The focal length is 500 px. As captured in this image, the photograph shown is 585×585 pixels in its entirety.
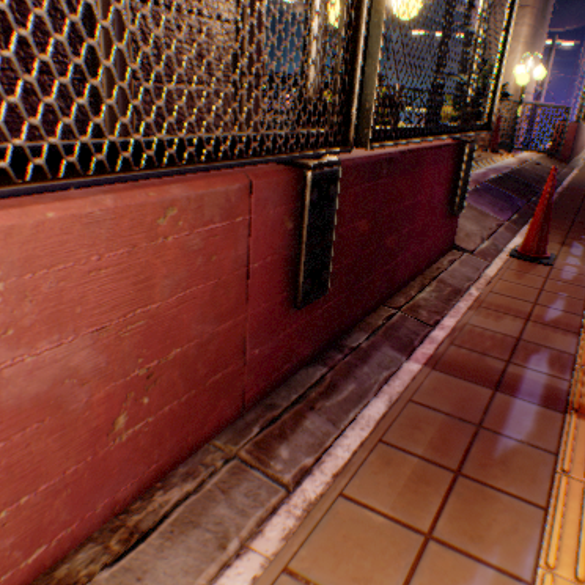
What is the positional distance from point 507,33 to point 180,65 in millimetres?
2225

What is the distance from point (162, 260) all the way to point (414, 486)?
3.88 feet

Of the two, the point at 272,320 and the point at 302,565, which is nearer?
the point at 302,565

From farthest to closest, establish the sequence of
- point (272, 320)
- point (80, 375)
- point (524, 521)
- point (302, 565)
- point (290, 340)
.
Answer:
point (290, 340), point (272, 320), point (524, 521), point (302, 565), point (80, 375)

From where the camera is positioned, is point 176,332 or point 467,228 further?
point 467,228

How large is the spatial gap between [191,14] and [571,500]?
3.34 metres

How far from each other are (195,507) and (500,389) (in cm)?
157

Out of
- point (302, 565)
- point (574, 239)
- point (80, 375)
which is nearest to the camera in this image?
point (80, 375)

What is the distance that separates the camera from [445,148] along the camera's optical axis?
11.3 ft

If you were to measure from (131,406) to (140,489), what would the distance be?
1.07 ft

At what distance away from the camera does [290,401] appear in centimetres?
218

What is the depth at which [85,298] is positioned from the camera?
1.30 metres

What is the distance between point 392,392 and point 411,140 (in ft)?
3.92

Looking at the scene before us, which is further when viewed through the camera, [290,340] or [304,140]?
[290,340]

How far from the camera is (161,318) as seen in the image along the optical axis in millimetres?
1536

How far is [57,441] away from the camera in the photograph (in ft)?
4.42

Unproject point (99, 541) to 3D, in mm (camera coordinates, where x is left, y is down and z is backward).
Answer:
(535, 710, -1521)

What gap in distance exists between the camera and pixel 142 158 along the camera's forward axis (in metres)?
1.11

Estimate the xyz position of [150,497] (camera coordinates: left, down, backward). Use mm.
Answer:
(437, 651, -1673)

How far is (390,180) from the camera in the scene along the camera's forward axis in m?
2.74

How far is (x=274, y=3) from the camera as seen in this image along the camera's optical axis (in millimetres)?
49075

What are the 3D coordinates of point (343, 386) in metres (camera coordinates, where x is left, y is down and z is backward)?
(-0.25, 0.44, -2.33)

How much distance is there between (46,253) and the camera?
1182 millimetres
